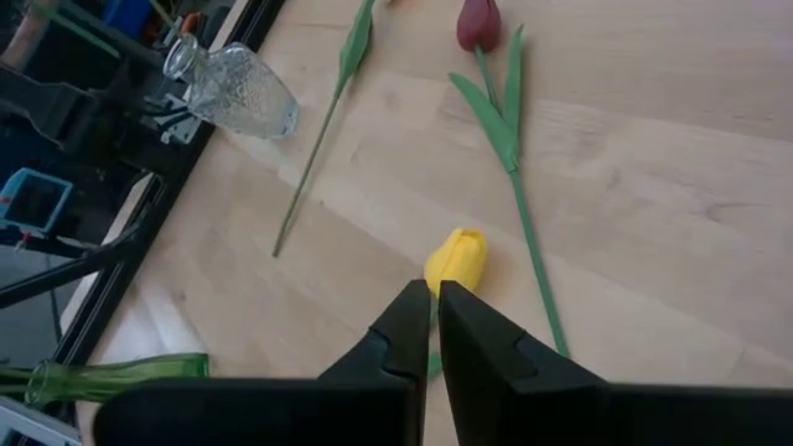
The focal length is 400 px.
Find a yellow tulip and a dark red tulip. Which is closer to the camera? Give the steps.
Yellow tulip: at (455, 262), depth ≈ 23.3 cm
Dark red tulip: at (477, 22), depth ≈ 29.6 cm
Compare the depths: 23.3 < 29.6
Closer to the camera: yellow tulip
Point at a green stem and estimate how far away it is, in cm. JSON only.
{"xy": [543, 283], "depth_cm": 23.1}
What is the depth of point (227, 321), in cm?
40.5
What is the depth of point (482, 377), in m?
0.07
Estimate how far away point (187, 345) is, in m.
0.43
